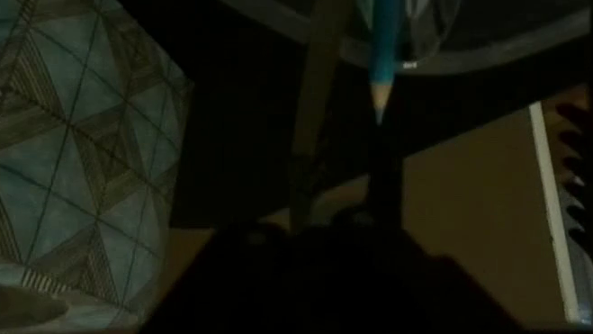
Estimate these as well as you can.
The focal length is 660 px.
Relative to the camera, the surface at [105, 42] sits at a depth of 11.5 inches.
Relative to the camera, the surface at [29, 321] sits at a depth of 12.0 inches.
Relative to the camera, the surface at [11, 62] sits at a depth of 9.8 inches.
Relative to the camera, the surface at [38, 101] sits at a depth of 10.1 inches.
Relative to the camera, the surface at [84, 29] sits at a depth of 11.0 inches.
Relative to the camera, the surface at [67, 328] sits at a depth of 12.2 inches.
